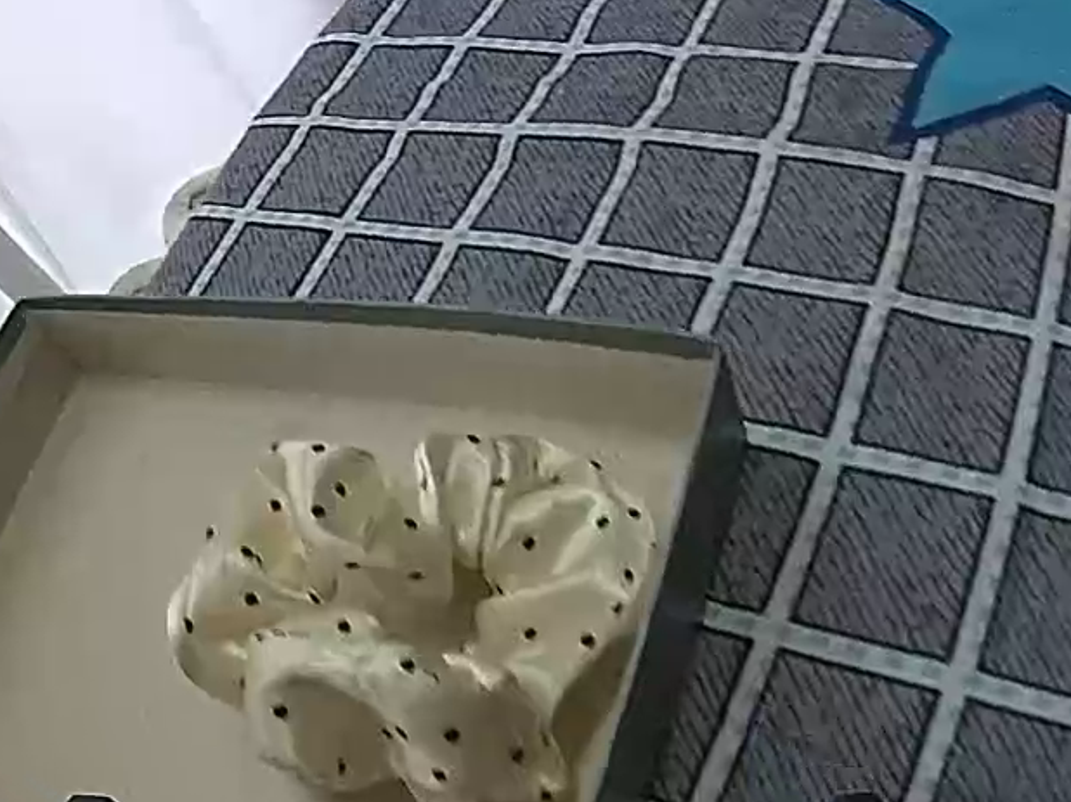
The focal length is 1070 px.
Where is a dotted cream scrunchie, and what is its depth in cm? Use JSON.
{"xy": [425, 679], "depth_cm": 16.9}
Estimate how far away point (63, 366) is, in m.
0.305
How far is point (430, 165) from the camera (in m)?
0.307
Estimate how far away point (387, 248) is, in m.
0.295
